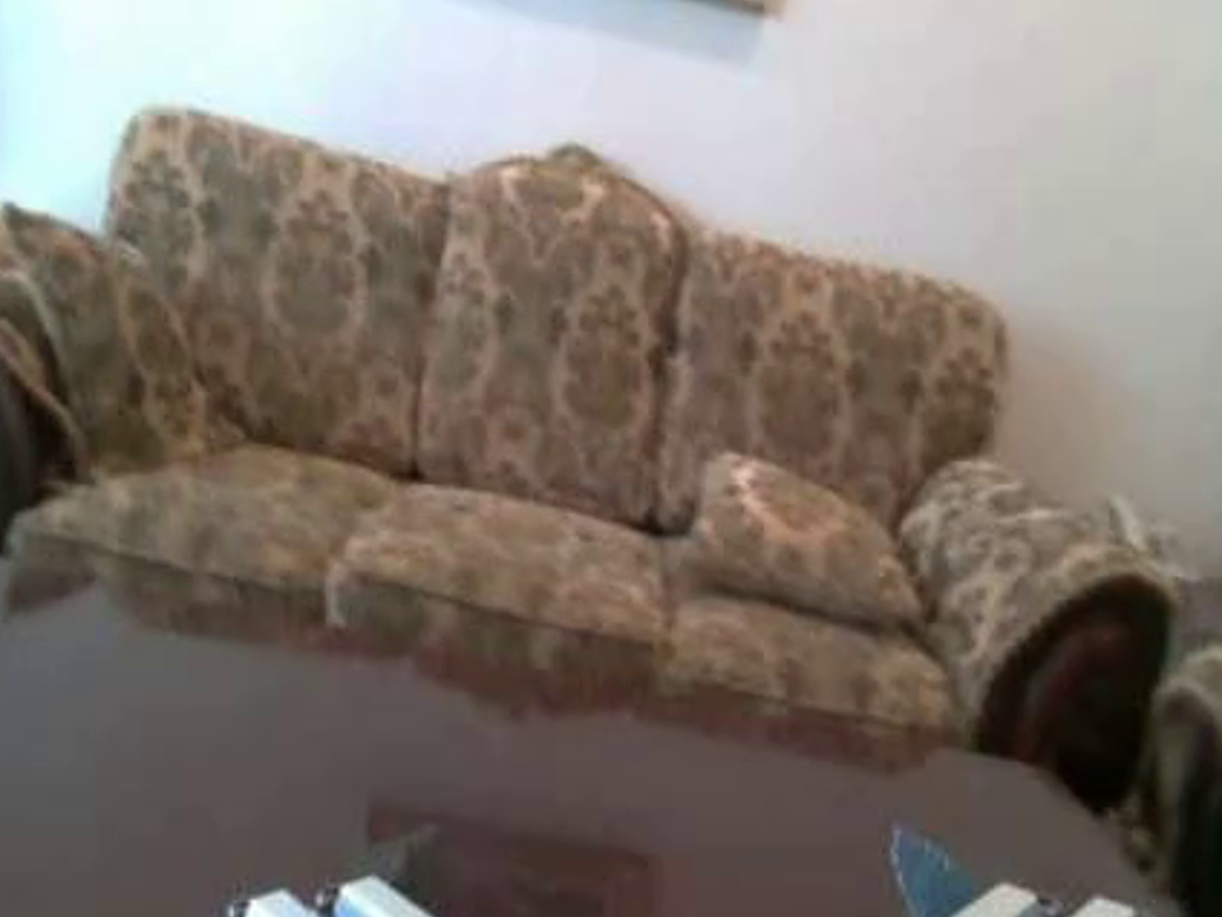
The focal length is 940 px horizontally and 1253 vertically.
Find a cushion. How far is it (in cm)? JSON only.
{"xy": [560, 258], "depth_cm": 210.8}
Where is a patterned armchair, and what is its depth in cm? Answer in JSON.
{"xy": [393, 408], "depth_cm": 211.1}
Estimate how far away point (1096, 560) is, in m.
1.53
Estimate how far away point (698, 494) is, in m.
2.10
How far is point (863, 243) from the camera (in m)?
2.38
